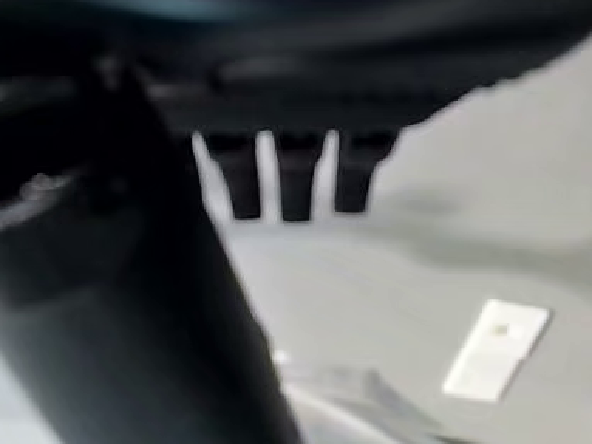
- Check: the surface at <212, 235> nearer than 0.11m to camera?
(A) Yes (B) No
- A
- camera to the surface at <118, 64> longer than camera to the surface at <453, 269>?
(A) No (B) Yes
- A
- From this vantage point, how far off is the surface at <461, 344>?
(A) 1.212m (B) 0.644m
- B
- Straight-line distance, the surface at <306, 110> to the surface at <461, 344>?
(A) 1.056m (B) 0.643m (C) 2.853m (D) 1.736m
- B
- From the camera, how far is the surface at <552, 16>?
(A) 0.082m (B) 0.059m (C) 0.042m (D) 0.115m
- B
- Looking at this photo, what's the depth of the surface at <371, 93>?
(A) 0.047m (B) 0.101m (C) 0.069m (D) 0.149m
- C
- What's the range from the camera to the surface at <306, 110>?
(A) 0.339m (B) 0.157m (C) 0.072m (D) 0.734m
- C
